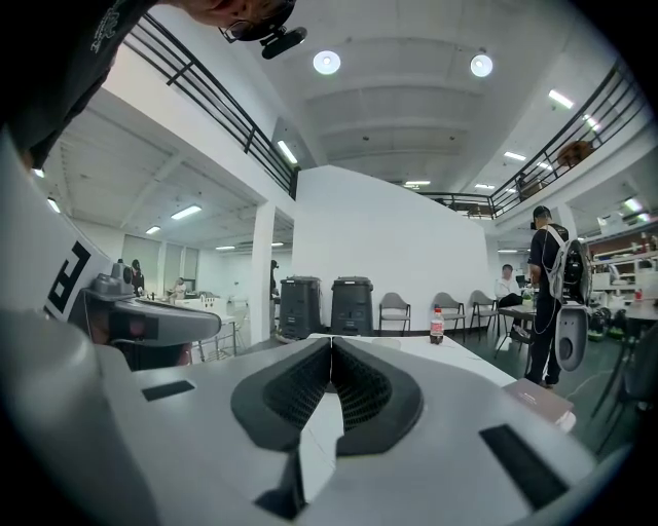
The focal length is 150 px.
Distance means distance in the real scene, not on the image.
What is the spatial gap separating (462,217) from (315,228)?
298.7cm

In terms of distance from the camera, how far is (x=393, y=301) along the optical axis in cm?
248.6

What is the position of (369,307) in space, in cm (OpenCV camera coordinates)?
(54.7, 63.2, 205.6)

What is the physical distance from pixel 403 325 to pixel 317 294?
156.8 cm

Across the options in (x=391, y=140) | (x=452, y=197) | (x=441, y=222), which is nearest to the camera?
(x=441, y=222)

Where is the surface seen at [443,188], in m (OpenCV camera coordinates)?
(5.314, -3.435, 5.914)

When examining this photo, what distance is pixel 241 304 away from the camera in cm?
553.3

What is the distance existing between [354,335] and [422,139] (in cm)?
657.6

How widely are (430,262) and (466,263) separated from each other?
0.759 meters

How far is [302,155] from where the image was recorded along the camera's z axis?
4.979 metres

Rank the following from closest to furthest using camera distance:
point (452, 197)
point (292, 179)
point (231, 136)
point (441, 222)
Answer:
point (231, 136) → point (441, 222) → point (292, 179) → point (452, 197)

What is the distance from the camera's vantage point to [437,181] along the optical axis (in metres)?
6.050

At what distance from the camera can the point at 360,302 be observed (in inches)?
80.54

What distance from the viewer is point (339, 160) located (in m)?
5.754

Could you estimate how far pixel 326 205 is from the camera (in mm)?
3060

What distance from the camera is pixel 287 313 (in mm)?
2203

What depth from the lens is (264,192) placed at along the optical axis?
88.98 inches

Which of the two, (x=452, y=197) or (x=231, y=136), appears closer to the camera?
(x=231, y=136)

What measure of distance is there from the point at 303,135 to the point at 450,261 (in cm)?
466.3

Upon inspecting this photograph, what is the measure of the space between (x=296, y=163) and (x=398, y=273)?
5157 millimetres

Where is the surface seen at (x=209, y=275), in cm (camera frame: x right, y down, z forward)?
(-509.4, 59.1, 559.4)

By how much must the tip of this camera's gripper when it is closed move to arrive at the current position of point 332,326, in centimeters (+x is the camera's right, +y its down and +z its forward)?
(4.5, 85.1, 197.9)

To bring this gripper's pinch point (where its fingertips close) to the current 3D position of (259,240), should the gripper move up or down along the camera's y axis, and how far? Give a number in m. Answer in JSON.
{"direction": "up", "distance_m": 0.383}

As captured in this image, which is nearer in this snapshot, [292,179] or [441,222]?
[441,222]

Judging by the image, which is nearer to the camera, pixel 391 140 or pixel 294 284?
pixel 294 284

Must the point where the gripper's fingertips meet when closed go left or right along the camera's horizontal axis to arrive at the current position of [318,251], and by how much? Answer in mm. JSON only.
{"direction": "left", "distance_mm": 218}

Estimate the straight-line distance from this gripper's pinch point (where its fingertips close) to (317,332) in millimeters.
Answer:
2466
